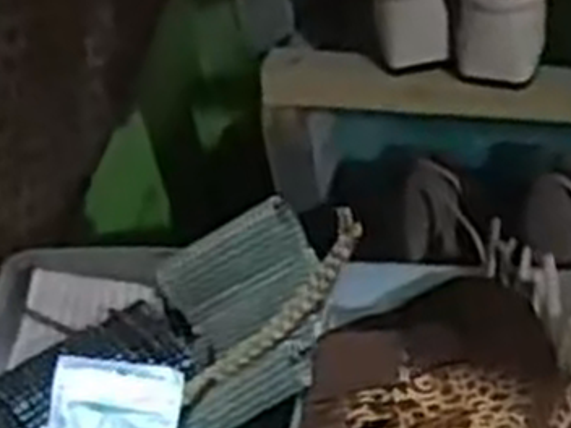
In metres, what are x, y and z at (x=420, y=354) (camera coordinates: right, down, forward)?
(0.074, 0.076, 0.675)

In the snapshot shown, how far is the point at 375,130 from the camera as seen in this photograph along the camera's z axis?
43.13 inches

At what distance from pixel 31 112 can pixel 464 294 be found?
0.355 meters

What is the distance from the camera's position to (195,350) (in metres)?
0.730

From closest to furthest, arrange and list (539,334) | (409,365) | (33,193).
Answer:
(409,365)
(539,334)
(33,193)

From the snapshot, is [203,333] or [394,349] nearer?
[394,349]

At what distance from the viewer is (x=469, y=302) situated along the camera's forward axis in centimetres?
74.9

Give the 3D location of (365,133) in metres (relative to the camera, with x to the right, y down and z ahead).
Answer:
(0.071, -0.071, 1.098)

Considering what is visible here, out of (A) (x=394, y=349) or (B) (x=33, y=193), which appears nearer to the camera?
(A) (x=394, y=349)

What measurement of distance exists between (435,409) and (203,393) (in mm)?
135

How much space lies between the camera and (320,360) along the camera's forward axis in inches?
26.12

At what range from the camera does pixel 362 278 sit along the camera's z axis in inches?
31.12

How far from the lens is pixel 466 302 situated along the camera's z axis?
0.749 metres

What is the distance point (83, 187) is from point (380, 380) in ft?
1.410

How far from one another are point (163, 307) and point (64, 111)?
0.271 metres

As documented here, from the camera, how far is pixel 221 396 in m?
0.694

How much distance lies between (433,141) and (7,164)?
1.295 ft

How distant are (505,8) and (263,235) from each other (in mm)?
195

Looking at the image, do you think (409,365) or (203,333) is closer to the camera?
(409,365)

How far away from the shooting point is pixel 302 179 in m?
0.940

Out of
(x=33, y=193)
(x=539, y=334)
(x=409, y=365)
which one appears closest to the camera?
(x=409, y=365)

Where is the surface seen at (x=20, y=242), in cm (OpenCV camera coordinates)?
(-19.2, 2.0, 91.2)

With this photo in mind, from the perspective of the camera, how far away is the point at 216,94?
130.1 cm
